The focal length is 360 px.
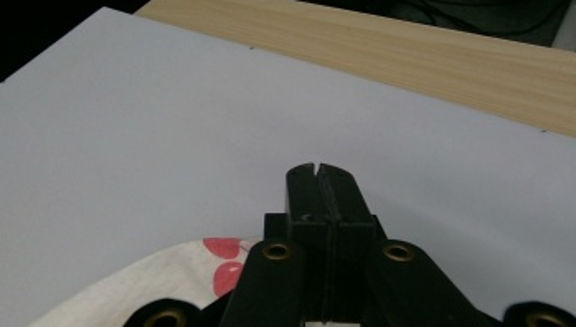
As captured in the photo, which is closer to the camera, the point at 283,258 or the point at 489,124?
the point at 283,258

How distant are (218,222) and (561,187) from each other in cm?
16.7

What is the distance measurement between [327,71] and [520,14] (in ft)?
4.34

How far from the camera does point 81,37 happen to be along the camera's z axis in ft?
1.12

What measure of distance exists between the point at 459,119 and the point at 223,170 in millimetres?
137

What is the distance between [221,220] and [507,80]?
0.21 m

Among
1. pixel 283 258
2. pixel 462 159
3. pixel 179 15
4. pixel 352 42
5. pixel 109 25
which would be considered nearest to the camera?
pixel 283 258

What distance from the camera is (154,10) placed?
39.2cm

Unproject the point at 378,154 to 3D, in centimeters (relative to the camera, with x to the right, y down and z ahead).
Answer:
(5.0, -0.5, 19.8)

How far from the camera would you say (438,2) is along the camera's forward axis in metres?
1.34

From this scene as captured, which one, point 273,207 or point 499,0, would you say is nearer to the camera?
point 273,207

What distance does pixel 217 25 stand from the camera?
350 millimetres

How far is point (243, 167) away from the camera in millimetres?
210

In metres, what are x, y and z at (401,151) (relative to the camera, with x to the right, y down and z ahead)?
(0.062, -0.007, 0.197)

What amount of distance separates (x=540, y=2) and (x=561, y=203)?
142.6 cm

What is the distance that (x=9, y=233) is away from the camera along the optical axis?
0.21 m

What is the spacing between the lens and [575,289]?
14.3cm

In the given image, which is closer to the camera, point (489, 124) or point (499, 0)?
point (489, 124)

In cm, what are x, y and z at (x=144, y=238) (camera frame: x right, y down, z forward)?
(-7.9, 4.1, 19.3)

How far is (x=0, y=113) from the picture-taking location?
292mm

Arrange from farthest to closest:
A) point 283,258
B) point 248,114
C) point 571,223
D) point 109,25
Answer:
1. point 109,25
2. point 248,114
3. point 571,223
4. point 283,258

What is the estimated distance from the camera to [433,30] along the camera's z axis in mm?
287

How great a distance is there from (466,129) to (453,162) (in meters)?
0.02
